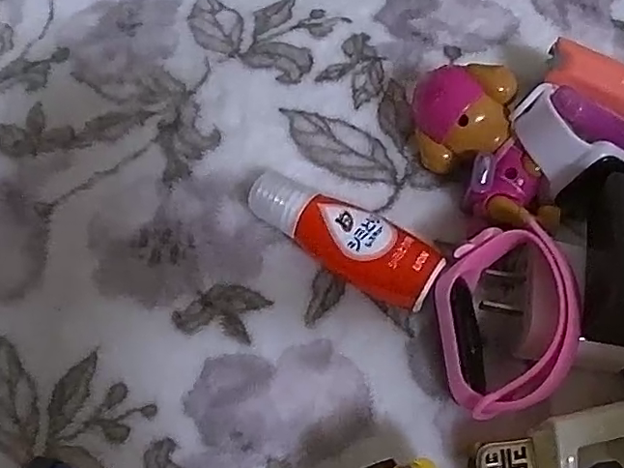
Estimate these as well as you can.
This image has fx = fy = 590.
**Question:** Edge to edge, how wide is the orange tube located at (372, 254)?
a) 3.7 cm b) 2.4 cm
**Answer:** b)

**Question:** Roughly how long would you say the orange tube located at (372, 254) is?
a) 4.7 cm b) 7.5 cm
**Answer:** b)

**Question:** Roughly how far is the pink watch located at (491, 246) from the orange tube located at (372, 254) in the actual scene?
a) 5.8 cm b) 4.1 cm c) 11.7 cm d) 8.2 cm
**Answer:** b)

